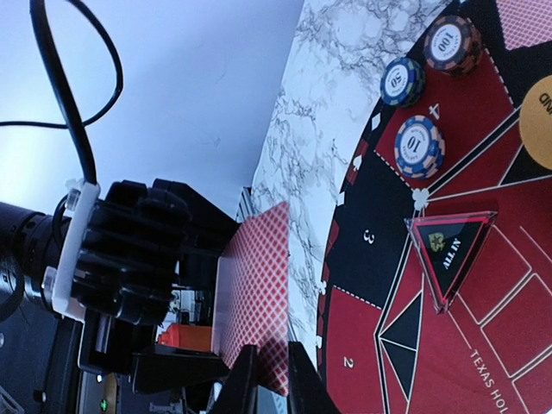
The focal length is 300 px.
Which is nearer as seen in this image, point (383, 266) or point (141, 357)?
point (141, 357)

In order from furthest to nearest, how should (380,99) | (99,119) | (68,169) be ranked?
(68,169) > (99,119) > (380,99)

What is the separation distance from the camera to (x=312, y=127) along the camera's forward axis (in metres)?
0.371

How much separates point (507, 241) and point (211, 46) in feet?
1.739

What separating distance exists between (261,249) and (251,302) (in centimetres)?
2.2

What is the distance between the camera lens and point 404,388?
0.556ft

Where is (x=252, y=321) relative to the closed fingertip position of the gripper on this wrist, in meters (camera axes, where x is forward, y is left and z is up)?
(0.016, 0.008, 0.006)

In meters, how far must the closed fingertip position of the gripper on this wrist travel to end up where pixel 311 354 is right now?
0.243

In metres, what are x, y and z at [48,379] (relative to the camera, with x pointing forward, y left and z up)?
(3.099, 3.334, -2.640)

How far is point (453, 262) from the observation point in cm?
15.1

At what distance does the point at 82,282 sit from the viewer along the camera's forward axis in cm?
6.1

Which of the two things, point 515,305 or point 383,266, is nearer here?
point 515,305

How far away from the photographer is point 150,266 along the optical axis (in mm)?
61

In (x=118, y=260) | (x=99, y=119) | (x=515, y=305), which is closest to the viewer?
(x=118, y=260)

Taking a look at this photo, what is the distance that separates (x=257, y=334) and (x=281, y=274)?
2.5 centimetres

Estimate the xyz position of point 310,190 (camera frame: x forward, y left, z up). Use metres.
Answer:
(0.363, -0.050, 0.018)

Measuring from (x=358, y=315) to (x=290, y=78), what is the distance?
38.8cm

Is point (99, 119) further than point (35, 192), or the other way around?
point (35, 192)

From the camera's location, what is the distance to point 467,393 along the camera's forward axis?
4.80 inches

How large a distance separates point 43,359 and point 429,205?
17.465ft

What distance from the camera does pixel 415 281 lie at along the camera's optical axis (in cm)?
18.4

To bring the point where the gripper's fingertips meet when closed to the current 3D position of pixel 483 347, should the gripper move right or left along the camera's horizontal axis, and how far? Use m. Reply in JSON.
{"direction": "right", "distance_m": 0.118}

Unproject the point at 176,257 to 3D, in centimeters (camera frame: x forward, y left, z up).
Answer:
(6.7, 2.2, -1.2)

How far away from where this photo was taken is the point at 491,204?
0.438 feet

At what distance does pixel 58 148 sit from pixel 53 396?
15.106ft

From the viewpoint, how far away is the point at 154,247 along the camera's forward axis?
0.207 ft

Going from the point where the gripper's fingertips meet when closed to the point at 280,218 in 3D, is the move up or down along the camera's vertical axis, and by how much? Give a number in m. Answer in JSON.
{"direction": "up", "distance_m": 0.046}
